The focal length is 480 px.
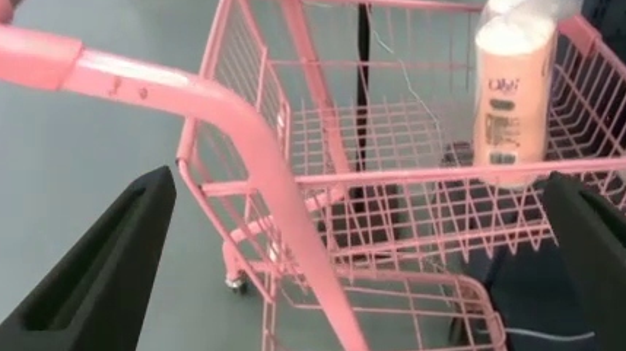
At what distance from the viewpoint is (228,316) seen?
1.087 m

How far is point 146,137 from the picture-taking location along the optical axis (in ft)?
5.246

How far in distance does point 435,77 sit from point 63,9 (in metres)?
1.684

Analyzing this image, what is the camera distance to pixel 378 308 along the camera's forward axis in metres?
1.056

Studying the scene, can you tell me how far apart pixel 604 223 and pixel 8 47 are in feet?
1.012

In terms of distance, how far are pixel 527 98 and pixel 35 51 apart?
42.1 centimetres

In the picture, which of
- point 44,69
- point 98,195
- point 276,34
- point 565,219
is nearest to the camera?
point 565,219

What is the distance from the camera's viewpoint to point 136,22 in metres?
2.169

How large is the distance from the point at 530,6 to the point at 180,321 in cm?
93.4

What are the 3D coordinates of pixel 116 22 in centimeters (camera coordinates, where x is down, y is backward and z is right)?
(-66.3, -216.7, -85.5)

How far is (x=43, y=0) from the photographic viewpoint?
2.313m

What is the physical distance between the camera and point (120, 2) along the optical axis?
7.552 feet

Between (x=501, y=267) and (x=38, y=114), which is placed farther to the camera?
(x=38, y=114)

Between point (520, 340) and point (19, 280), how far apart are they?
1184 millimetres

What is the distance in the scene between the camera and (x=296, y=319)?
1.027 m

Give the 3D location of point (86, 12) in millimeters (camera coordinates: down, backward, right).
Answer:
(-727, -2231, -1009)

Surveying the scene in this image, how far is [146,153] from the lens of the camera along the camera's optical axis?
5.079ft

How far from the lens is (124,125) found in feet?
5.388

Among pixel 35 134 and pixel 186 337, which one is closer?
pixel 186 337

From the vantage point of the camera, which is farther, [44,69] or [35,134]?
[35,134]

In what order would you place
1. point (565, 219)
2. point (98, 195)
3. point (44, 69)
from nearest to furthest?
point (565, 219), point (44, 69), point (98, 195)

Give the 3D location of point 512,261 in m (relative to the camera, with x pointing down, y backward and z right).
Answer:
(0.185, -1.014, 0.428)

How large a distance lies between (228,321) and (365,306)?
0.311 metres
